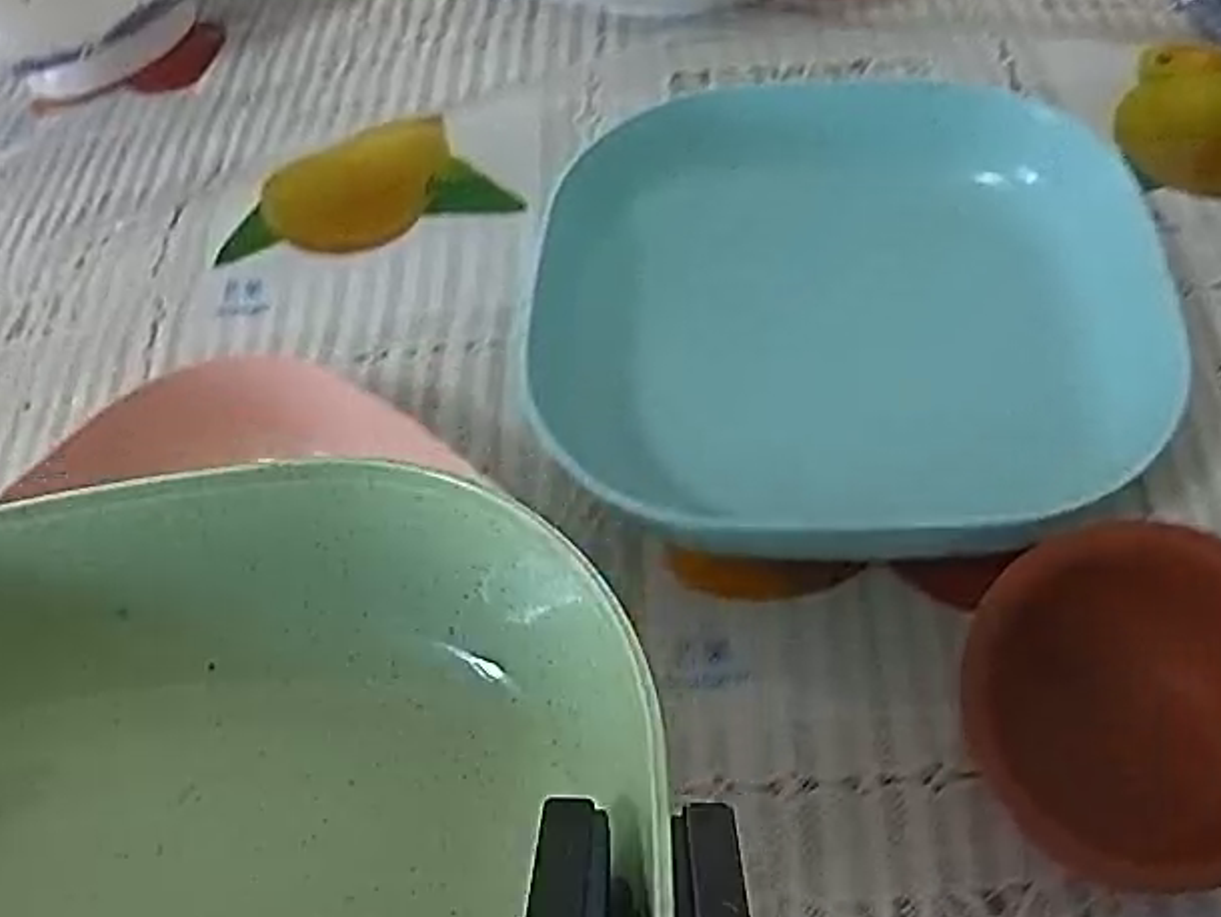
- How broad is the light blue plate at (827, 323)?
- The real width of the light blue plate at (827, 323) is roughly 14.5 cm.
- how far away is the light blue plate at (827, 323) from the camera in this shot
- The light blue plate at (827, 323) has a depth from the camera of 28.8 cm.
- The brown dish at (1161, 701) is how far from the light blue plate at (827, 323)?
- In the real scene, the light blue plate at (827, 323) and the brown dish at (1161, 701) are separated by 12.3 cm, point to point.
